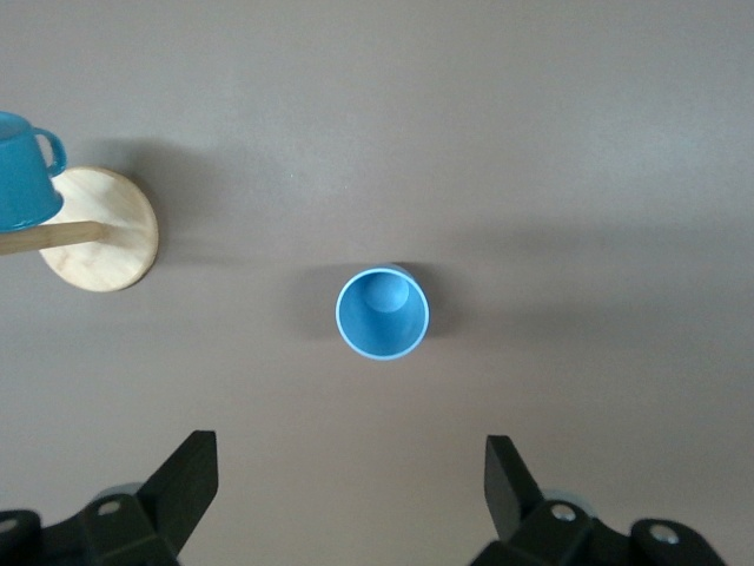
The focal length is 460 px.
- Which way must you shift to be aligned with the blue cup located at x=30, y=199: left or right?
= left
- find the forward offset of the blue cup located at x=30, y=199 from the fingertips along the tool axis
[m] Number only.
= 0.196
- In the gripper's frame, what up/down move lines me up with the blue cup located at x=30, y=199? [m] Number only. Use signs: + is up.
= 0.114
